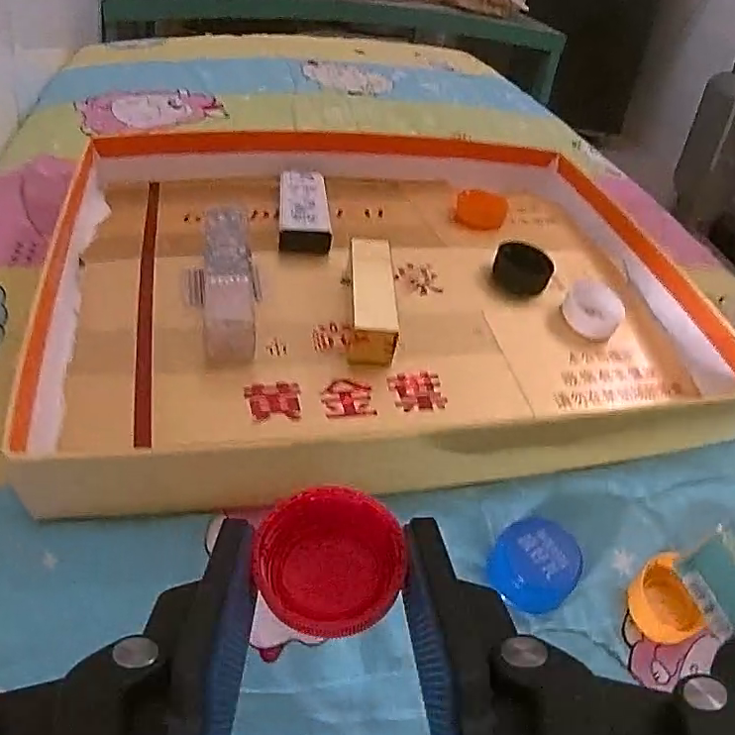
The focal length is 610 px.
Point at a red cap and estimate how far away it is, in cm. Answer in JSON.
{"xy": [330, 547], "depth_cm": 12.3}
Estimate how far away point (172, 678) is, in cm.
7.6
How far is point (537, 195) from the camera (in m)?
0.38
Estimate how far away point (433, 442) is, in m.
0.18
